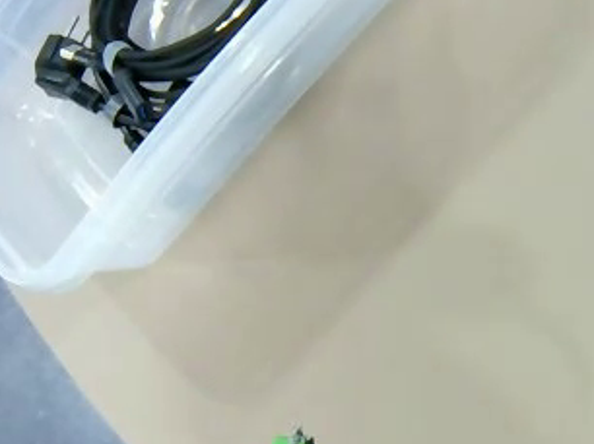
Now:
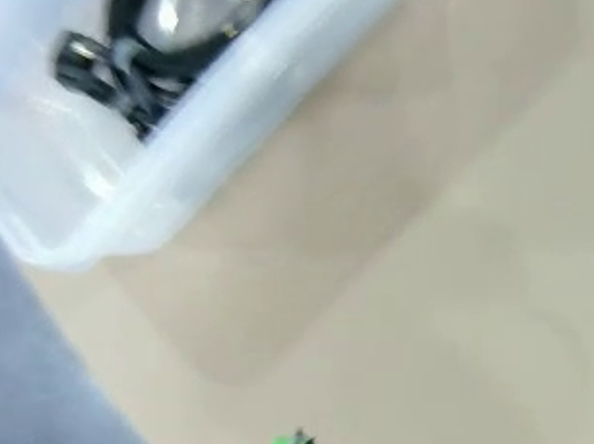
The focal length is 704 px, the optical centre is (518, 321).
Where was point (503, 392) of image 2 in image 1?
[525, 406]
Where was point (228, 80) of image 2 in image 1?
[220, 79]
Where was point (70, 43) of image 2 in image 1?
[56, 48]
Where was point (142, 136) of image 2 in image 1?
[131, 142]
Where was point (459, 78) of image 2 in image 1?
[468, 72]
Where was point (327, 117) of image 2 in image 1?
[328, 117]
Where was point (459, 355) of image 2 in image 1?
[476, 368]
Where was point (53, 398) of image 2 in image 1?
[54, 414]
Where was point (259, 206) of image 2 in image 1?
[258, 214]
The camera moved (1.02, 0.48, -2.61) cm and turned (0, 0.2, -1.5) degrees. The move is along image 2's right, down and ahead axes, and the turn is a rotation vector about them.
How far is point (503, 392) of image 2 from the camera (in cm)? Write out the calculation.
Match in image 1: (525, 406)
Lens distortion: small
Corrected for the turn = (525, 406) rotated by (0, -0.2, 1.5) degrees = (520, 406)
Shift in x = 520 - 503 = 17 px
Pixels from centre = 520 - 518 = 2 px
Depth = (focal length · move right - pixels from centre · move ahead) / shift = (704 · 1.02 - 2 · (-2.61)) / 17 = (718.08 - (-5.22)) / 17 = 723.3 / 17 = 42.5 cm
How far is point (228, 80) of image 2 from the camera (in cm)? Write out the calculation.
Match in image 1: (220, 79)
Lens distortion: too large to triangulate
Depth ≈ 31.2 cm
